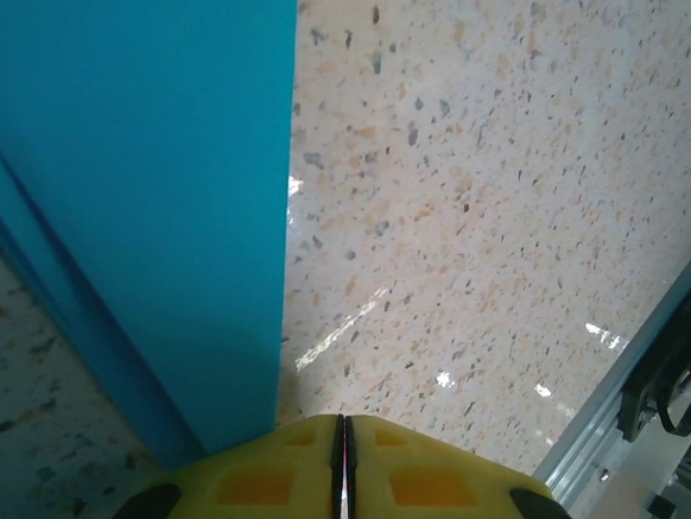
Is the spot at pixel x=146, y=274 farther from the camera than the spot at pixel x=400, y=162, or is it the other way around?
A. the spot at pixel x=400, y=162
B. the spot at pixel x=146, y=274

A. the spot at pixel x=400, y=162

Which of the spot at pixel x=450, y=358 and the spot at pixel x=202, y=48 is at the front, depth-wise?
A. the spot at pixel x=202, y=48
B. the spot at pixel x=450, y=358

A. the spot at pixel x=202, y=48

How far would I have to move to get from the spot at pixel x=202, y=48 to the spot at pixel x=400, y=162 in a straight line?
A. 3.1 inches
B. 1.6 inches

B. 1.6 inches

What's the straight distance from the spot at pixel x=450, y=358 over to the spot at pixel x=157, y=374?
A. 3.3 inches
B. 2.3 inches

A. 3.3 inches

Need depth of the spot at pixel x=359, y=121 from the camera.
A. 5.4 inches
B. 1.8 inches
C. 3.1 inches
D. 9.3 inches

C. 3.1 inches

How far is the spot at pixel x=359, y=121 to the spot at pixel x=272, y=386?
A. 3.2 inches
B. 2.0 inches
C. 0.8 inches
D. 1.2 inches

B. 2.0 inches

